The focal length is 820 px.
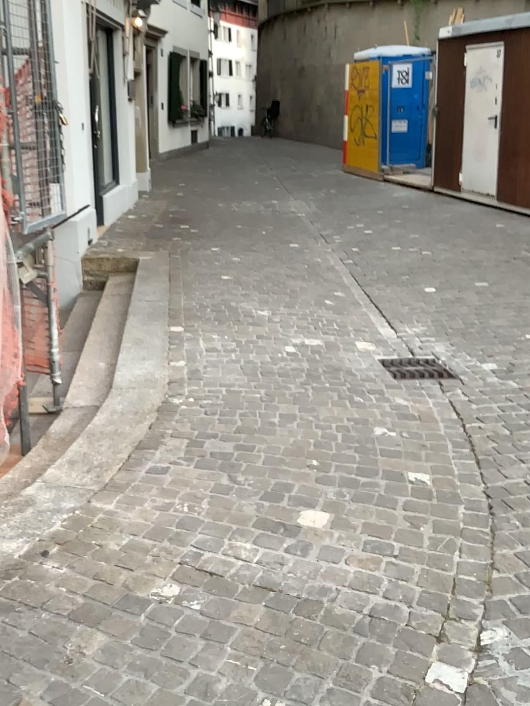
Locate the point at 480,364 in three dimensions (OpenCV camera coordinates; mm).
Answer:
(1267, 68, 4862)

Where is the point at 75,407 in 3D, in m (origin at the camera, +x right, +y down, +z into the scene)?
(-1.02, 0.29, 4.38)

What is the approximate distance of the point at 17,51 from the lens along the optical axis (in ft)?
12.8

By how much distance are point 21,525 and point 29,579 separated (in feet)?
1.22

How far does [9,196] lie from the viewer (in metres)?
3.88

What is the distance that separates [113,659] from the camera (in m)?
2.31

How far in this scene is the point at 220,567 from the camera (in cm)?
275

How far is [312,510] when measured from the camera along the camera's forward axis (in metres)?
3.14

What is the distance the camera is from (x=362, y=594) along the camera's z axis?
2.65m

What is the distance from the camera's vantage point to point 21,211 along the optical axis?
4020 mm

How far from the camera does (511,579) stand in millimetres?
2758

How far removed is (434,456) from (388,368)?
1.17m

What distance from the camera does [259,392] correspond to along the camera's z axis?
171 inches

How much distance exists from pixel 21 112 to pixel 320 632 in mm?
2878

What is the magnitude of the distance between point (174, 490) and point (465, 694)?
4.57ft

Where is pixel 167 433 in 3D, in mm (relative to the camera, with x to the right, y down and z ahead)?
(-454, 373, 3797)
